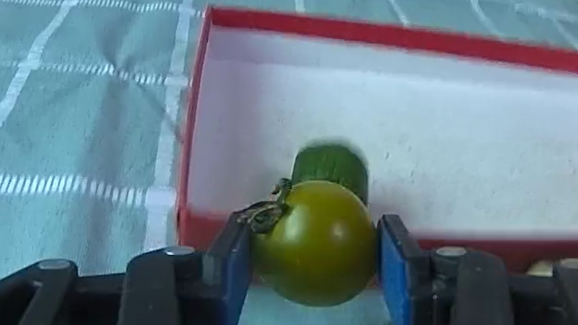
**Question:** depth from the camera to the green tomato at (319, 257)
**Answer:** Estimated at 5.3 inches.

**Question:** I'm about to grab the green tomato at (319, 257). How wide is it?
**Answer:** Looks like 1.1 inches.

